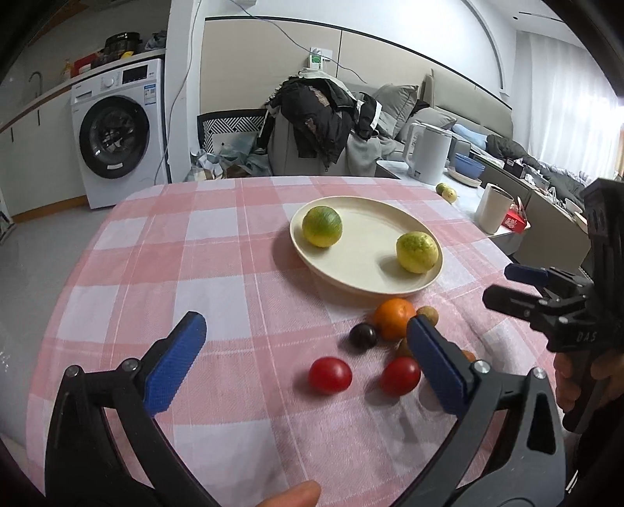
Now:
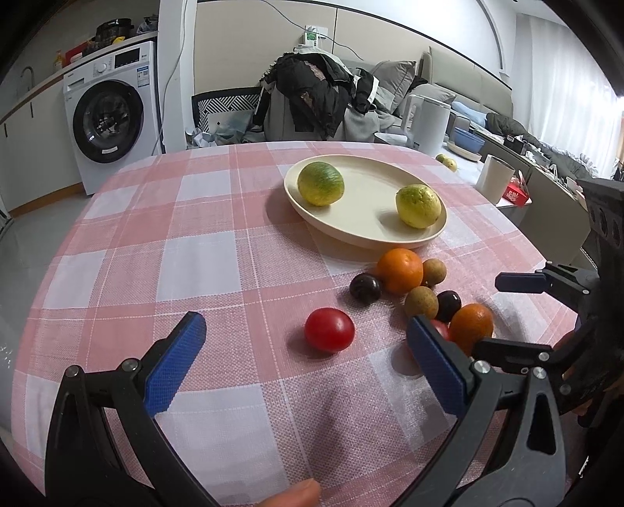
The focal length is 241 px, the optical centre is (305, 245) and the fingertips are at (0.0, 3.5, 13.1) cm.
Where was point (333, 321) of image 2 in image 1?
[333, 367]
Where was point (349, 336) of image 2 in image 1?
[347, 380]
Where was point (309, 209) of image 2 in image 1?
[312, 255]
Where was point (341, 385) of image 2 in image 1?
[339, 420]
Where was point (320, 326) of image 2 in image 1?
[322, 372]
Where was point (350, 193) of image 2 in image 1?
[352, 237]
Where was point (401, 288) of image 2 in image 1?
[396, 335]
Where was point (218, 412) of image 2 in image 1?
[232, 441]
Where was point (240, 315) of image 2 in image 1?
[250, 359]
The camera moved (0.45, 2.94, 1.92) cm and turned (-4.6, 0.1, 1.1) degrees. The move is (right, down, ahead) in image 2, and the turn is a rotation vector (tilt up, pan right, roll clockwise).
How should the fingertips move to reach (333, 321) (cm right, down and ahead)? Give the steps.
In image 1: (333, 367)
Lens distortion: too large to triangulate
Estimated depth ≈ 14.8 cm
Right of the camera ≈ 1.7 cm
Down from the camera ≈ 4.9 cm
From the fingertips = (right, down, depth) - fingertips = (1.7, 4.9, 14.8) - (0.0, 3.5, 13.1) = (1.7, 1.4, 1.7) cm
Between the fingers? maybe
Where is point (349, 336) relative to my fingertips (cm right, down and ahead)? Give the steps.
In image 1: (347, 380)
Lens distortion: too large to triangulate
Estimated depth ≈ 14.7 cm
Right of the camera ≈ 2.8 cm
Down from the camera ≈ 6.0 cm
From the fingertips = (right, down, depth) - fingertips = (2.8, 6.0, 14.7) - (0.0, 3.5, 13.1) = (2.8, 2.5, 1.6) cm
Between the fingers? no
